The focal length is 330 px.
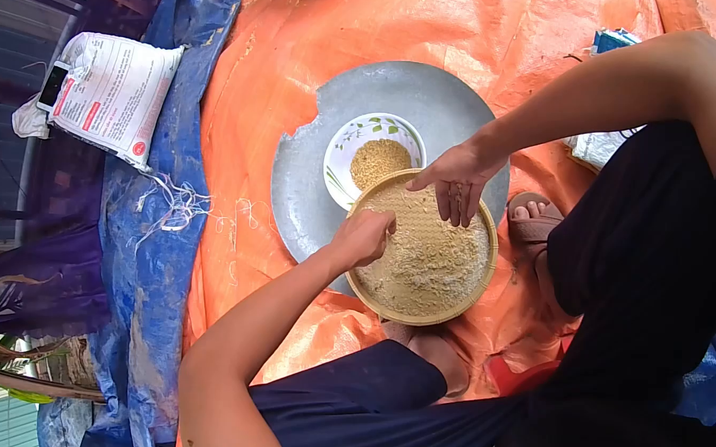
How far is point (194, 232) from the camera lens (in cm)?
82.9

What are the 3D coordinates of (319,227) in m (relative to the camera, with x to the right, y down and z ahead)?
(-0.082, 0.008, 0.701)

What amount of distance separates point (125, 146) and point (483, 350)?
1125 millimetres

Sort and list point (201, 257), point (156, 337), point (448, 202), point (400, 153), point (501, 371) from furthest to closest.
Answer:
point (201, 257), point (156, 337), point (400, 153), point (501, 371), point (448, 202)

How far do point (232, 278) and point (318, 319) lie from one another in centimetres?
31.4

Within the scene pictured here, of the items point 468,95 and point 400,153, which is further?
point 400,153

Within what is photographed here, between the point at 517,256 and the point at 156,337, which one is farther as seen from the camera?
the point at 156,337

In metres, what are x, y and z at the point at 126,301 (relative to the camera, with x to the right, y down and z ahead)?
(-0.786, 0.255, 0.879)

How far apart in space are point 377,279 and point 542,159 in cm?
39.7

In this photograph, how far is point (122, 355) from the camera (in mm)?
860

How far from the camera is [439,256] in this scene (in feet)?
1.830

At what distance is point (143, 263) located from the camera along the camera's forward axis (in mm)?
779

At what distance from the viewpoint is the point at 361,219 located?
489 millimetres

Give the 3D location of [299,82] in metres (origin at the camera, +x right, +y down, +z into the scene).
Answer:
(-0.142, -0.340, 0.730)

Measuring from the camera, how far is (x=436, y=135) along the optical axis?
0.648 metres

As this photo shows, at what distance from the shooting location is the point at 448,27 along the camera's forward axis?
62.5 cm

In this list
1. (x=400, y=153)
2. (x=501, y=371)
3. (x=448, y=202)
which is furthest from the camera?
(x=400, y=153)

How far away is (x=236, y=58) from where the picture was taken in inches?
32.61

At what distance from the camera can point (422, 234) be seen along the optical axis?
56.5cm

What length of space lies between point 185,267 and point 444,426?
768 millimetres

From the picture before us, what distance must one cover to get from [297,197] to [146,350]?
595mm

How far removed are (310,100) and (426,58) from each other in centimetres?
28.2

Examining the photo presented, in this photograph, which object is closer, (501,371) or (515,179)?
(501,371)
